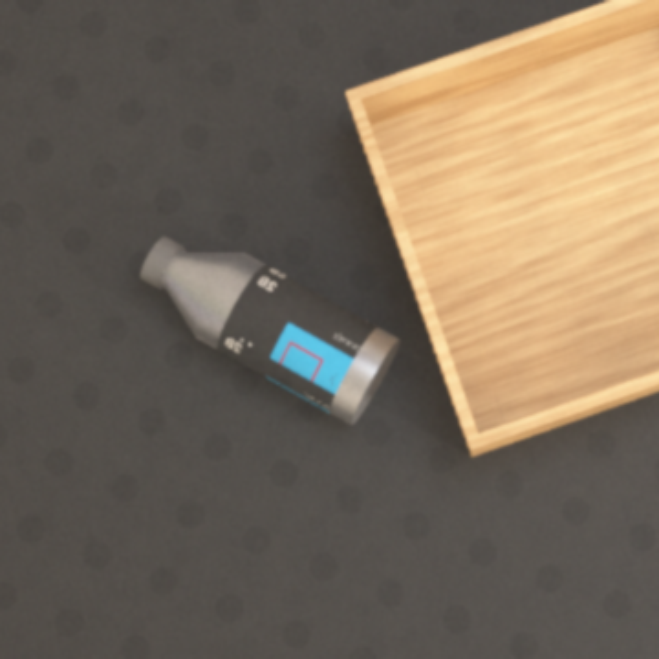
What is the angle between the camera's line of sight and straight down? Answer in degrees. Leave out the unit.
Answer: 9
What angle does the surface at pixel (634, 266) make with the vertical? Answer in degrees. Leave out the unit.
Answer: 90
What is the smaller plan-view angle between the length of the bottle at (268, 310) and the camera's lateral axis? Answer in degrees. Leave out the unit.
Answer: 30
